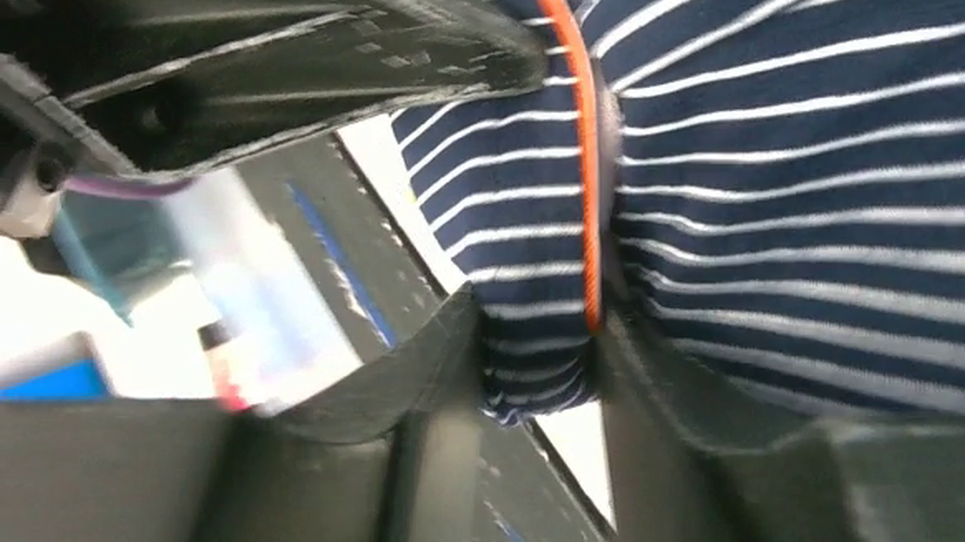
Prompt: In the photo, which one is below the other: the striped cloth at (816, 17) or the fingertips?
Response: The fingertips.

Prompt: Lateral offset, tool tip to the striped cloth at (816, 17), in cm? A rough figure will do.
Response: Right by 4 centimetres.

